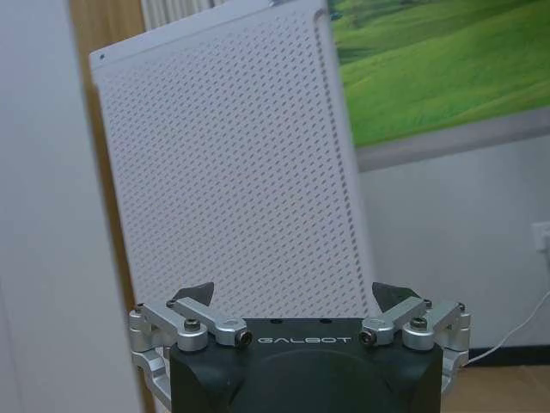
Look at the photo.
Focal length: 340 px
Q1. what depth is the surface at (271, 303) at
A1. 70.5 cm.

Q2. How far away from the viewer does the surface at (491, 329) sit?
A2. 107.2 cm.

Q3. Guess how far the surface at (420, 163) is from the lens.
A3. 109.7 cm.

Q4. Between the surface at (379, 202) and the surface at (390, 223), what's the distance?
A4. 7.8 cm.

